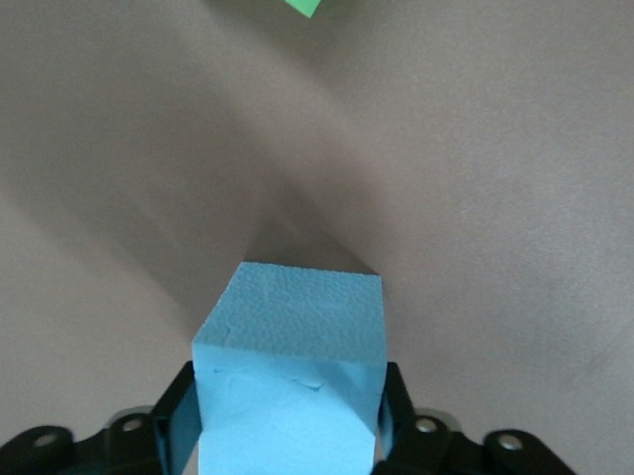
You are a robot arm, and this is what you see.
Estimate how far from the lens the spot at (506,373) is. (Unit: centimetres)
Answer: around 19.4 centimetres
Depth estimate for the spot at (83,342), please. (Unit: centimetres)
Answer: around 21.4 centimetres
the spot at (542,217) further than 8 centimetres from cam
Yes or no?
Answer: yes
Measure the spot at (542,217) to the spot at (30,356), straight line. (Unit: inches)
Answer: around 9.7 inches
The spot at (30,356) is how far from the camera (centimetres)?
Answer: around 22.1 centimetres
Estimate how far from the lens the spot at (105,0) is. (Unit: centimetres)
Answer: around 15.6 centimetres
